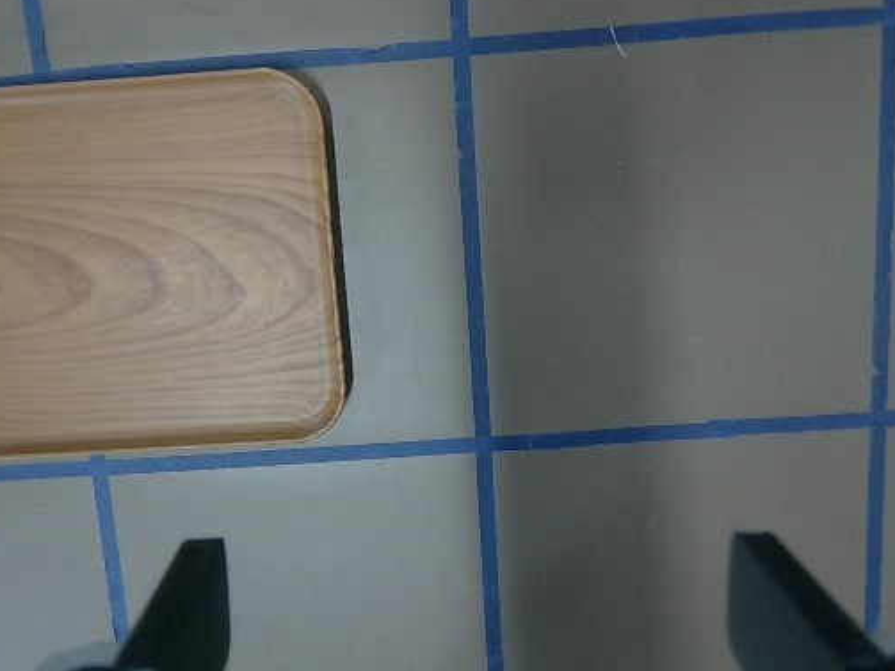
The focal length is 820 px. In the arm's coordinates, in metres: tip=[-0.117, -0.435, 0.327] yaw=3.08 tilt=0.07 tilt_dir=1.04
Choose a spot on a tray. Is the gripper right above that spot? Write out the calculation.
Tray: pixel (80, 266)
Going straight down, the gripper lands at: (447, 264)
Gap right in the image ≈ -0.217 m
Gap up in the image ≈ -0.001 m
Image right, in the arm's axes = (cos(yaw), sin(yaw)) = (cos(3.08), sin(3.08)) = (-0.998, 0.062)
Image up, in the arm's axes = (-sin(yaw), cos(yaw)) = (-0.062, -0.998)
Move = gap right × image right + gap up × image up = -0.217 × (-0.998, 0.062) + (-0.001) × (-0.062, -0.998) = (0.217, -0.012) m
Goal = tip + move = (-0.117, -0.435) + (0.217, -0.012) = (0.100, -0.447) m
Distance to move = √(0.217² + (-0.012)²) = 0.217 m
Lined up (within 0.02 m)? 0.217 ≥ 0.02, so no
